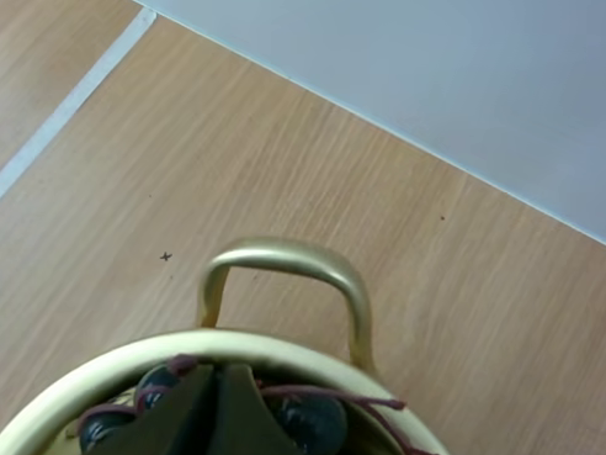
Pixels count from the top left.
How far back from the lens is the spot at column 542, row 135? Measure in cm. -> 24.6 centimetres or so.
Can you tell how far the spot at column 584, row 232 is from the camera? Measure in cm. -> The depth is 22.6 centimetres.
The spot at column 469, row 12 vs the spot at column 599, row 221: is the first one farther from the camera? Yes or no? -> Yes
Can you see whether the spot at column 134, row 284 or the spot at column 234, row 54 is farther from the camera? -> I'd go with the spot at column 234, row 54.
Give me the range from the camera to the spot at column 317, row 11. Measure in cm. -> It's about 27.2 centimetres away.
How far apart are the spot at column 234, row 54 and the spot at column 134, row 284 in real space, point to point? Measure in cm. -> My estimate is 14.0 centimetres.
